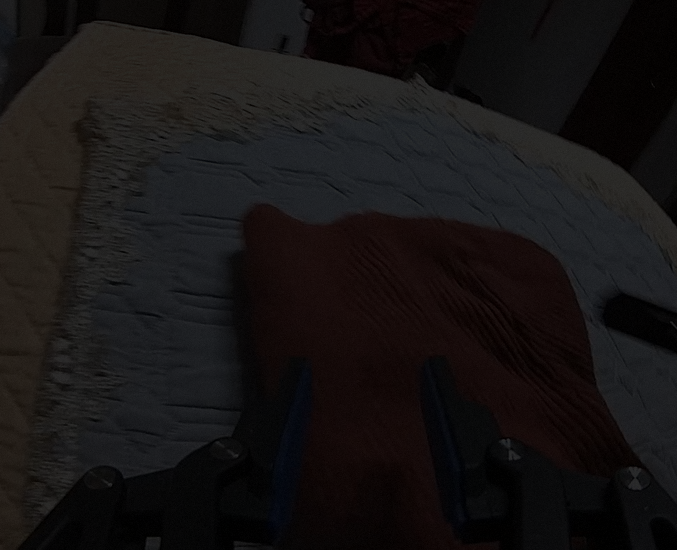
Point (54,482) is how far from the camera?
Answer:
around 12.5 centimeters
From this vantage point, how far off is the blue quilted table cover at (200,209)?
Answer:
around 24.9 centimeters
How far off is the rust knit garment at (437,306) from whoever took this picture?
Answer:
around 19.3 centimeters
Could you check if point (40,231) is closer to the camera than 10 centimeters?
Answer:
no
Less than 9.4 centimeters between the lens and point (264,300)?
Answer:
no
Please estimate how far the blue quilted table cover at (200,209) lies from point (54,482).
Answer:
around 17.5 centimeters
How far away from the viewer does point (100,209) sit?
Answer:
around 22.3 centimeters
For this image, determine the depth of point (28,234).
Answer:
around 20.5 centimeters
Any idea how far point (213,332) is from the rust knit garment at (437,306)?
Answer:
around 10.6 centimeters
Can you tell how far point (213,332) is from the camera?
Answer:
around 19.8 centimeters
